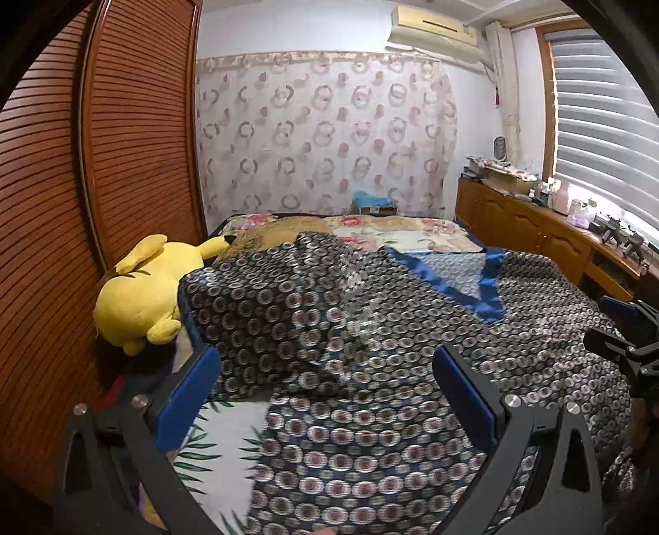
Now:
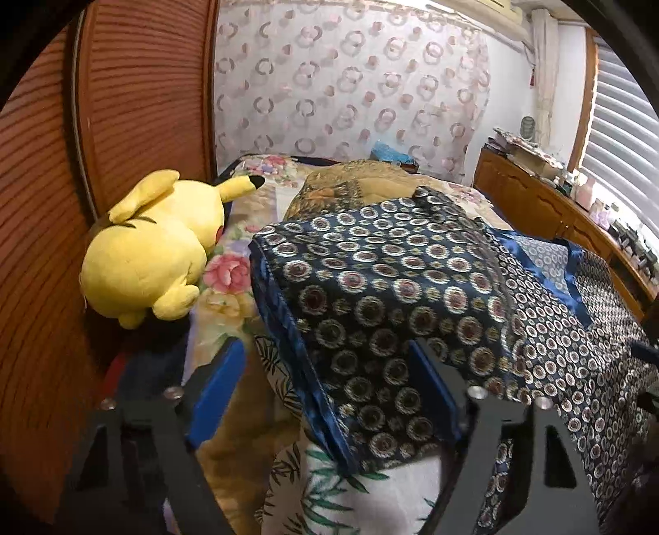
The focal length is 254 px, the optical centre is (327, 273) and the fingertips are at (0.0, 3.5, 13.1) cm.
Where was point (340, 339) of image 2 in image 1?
[207, 319]
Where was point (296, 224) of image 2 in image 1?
[211, 267]
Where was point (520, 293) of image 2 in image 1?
[398, 300]
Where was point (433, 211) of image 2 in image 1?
[299, 248]
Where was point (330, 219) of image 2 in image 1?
[232, 263]
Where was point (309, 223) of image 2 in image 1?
[218, 266]
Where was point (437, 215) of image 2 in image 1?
[299, 251]
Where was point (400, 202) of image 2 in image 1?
[282, 246]
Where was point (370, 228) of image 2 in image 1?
[252, 265]
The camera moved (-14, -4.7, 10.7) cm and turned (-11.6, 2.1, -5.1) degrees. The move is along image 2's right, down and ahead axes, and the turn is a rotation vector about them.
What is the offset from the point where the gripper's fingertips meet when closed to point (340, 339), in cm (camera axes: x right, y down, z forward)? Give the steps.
Match in image 1: (207, 319)
Lens distortion: too large to triangulate
Estimated depth ≈ 12.4 cm
Right of the camera = (x − centre x) × depth / focal length = (340 − 327) × 12.4 / 254 = 0.6 cm
Down from the camera = (y − centre y) × depth / focal length = (339 − 273) × 12.4 / 254 = 3.2 cm
From the fingertips = (right, down, depth) − fingertips = (0.6, 3.2, 12.4) − (0.0, 3.5, 13.1) = (0.6, -0.3, -0.7) cm
Would closing now pinch that exact spot? yes
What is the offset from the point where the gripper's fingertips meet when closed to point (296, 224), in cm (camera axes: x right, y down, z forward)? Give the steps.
Match in image 1: (211, 267)
Lens distortion: too large to triangulate
Estimated depth ≈ 17.0 cm
Right of the camera = (x − centre x) × depth / focal length = (296 − 327) × 17.0 / 254 = -2.1 cm
Down from the camera = (y − centre y) × depth / focal length = (224 − 273) × 17.0 / 254 = -3.3 cm
From the fingertips = (right, down, depth) − fingertips = (-2.1, -3.3, 17.0) − (0.0, 3.5, 13.1) = (-2.1, -6.8, 3.9) cm
Would closing now pinch that exact spot? no
